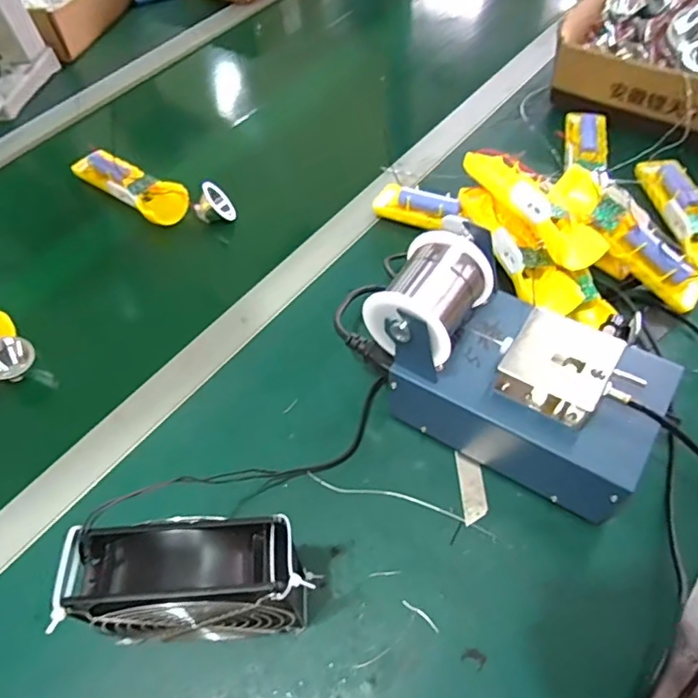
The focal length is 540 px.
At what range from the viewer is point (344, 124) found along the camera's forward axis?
1.315 m

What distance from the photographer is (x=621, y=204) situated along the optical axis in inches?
19.49

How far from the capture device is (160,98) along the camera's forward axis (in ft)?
4.081

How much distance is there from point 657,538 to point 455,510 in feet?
0.465

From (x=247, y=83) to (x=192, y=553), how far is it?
124.3 centimetres

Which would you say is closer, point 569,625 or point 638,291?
point 569,625

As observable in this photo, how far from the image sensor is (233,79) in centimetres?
128.7

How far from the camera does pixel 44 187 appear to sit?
0.899 metres

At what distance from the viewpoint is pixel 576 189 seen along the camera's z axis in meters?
0.513

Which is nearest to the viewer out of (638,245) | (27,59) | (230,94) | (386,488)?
(386,488)

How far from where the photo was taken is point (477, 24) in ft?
3.769

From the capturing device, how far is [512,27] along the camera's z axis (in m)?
1.115

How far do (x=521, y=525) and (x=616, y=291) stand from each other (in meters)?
0.239

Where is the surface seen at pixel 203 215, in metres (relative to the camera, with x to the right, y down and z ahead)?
(-0.158, -0.143, 0.601)

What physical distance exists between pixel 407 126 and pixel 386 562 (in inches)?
43.88

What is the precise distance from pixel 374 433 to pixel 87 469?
0.766 ft

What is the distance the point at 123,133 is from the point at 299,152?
0.401m

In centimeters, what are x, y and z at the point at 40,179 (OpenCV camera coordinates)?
(-49.4, -26.8, 88.8)

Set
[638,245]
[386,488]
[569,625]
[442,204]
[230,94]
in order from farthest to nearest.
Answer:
[230,94], [442,204], [638,245], [386,488], [569,625]

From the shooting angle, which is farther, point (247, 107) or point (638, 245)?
point (247, 107)

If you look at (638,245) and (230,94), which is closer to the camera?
(638,245)

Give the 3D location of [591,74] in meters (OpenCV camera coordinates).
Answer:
(0.270, -0.303, 0.632)

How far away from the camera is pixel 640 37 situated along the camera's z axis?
64.4cm
